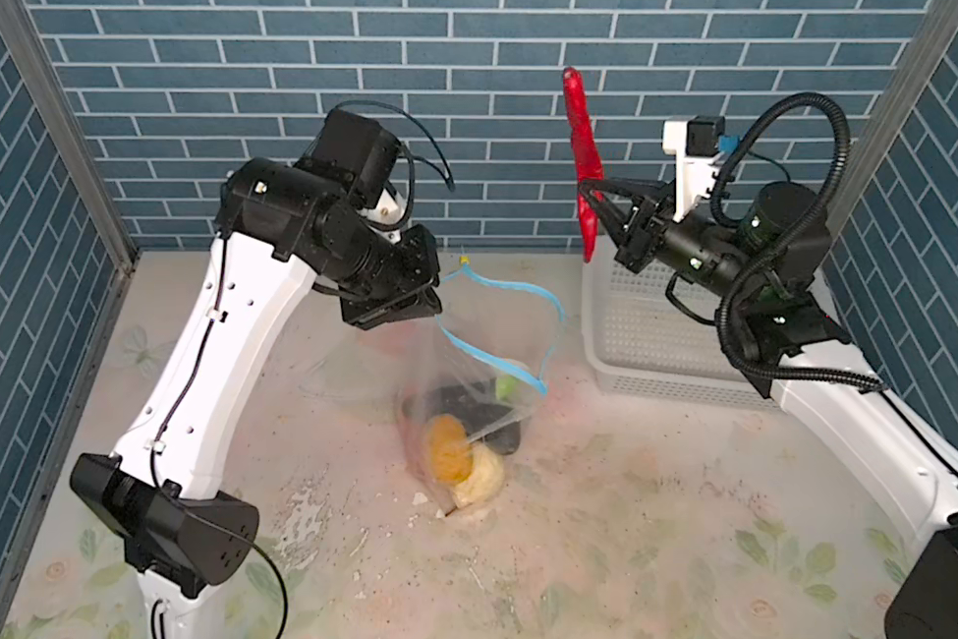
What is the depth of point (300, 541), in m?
0.91
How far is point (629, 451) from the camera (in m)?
1.00
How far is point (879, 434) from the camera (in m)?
0.52
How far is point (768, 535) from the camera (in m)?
0.92
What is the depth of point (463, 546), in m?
0.91
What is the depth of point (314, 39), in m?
0.97
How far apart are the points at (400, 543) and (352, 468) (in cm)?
12.5
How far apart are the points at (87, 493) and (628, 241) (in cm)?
50.2
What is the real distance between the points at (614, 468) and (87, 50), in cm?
91.2
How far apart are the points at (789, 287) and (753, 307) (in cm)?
3.4
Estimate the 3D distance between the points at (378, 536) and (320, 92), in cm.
61.7
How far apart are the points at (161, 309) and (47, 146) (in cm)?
28.7
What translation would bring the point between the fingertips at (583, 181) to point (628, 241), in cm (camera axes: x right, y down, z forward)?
3.6, 6.5, -4.0
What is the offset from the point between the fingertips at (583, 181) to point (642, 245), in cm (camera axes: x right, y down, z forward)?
4.1, 7.1, -6.7
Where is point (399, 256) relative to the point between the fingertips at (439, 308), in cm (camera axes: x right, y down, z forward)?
-3.6, -4.6, -9.6
